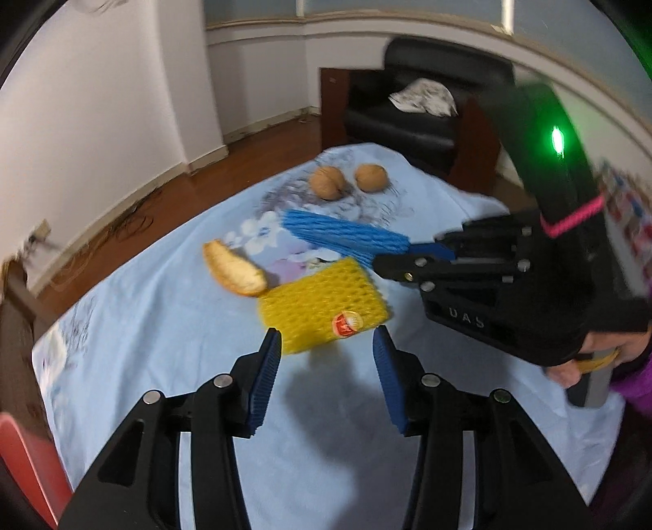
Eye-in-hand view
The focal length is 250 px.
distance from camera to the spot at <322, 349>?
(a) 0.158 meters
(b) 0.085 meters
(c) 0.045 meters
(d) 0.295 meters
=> a
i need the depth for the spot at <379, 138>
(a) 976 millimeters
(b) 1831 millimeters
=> a
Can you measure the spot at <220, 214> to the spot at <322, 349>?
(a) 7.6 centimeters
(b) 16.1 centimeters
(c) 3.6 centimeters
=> b
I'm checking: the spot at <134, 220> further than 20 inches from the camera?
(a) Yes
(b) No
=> a
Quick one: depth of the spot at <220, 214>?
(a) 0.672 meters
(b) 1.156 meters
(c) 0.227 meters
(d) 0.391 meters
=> c
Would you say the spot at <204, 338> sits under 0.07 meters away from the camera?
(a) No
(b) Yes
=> a
